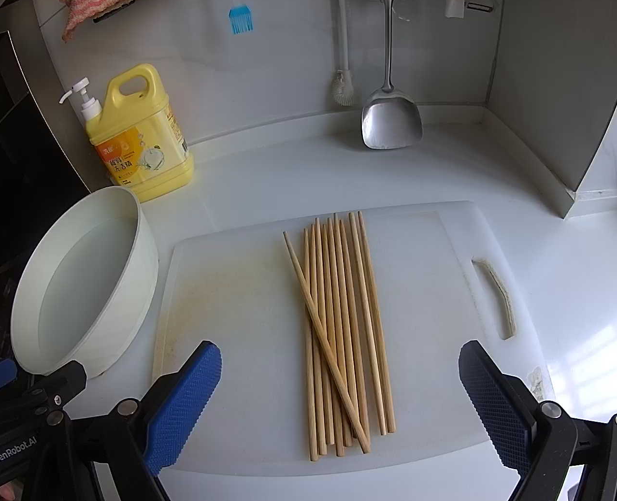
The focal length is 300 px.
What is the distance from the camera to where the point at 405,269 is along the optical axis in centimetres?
29.3

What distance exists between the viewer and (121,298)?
261 mm

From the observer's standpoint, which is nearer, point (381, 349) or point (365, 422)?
point (365, 422)

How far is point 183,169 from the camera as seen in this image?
43.8cm

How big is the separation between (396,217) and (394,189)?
64 mm

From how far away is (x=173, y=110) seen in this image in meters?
0.427

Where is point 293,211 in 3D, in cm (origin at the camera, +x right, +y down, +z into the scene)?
(-2.0, -4.9, 38.0)

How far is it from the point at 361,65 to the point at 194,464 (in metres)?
0.554

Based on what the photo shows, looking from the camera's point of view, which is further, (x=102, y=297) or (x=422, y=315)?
(x=102, y=297)

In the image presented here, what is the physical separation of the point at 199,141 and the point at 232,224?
20.8 centimetres

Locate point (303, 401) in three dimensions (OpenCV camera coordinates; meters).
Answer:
(-0.007, 0.127, 0.229)

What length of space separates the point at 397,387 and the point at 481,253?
0.581ft

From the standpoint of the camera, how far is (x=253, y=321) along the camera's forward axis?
0.284 metres

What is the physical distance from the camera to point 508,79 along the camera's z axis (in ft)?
1.202

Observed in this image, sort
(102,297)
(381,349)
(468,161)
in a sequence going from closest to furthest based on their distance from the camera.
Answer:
(381,349) → (102,297) → (468,161)

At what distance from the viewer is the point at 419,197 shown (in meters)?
0.366

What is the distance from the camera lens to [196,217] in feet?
1.340

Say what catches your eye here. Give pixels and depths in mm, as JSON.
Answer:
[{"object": "hanging spatula", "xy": [392, 119], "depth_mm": 401}, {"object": "board", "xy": [242, 307], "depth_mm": 295}, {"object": "chopsticks", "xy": [346, 331], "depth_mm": 256}, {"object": "soap jug", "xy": [141, 138], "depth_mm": 367}]
